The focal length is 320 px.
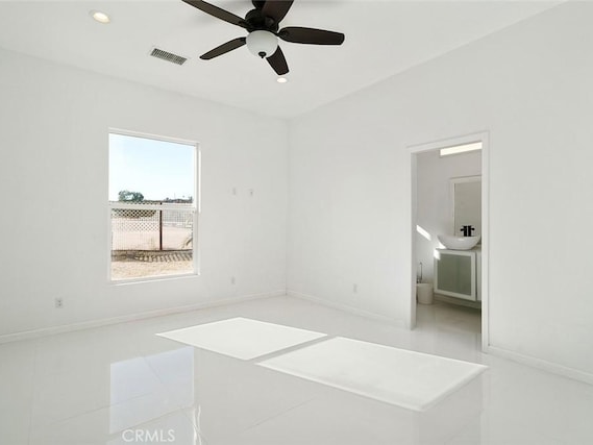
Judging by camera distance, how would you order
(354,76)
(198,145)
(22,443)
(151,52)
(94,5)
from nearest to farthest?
(22,443) → (94,5) → (151,52) → (354,76) → (198,145)

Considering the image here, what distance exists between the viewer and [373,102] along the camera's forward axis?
420 cm

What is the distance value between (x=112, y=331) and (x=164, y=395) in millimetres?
1800

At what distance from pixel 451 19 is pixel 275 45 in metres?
1.63

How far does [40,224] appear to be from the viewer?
3469mm

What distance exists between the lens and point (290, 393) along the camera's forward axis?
2322 millimetres

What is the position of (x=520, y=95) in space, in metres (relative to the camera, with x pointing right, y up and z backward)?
(2.05, 1.16, -2.91)

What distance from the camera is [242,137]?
16.7ft

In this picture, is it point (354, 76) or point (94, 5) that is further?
point (354, 76)

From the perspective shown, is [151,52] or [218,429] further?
[151,52]

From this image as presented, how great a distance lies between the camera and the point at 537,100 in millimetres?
2810

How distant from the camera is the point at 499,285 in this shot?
10.1 ft

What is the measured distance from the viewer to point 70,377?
8.38 feet

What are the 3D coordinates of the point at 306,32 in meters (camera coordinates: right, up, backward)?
(0.08, 1.51, -2.52)

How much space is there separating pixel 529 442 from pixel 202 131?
4718mm

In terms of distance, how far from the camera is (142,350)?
309cm

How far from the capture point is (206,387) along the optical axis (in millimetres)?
2406

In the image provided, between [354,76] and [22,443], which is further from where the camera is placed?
[354,76]

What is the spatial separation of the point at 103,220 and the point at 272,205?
99.8 inches

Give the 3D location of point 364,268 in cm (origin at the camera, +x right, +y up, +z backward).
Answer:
(93, -63, -435)

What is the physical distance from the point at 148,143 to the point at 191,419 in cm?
355

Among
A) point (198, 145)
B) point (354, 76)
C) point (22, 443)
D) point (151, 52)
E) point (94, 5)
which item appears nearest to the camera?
point (22, 443)

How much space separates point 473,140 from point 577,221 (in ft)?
3.80
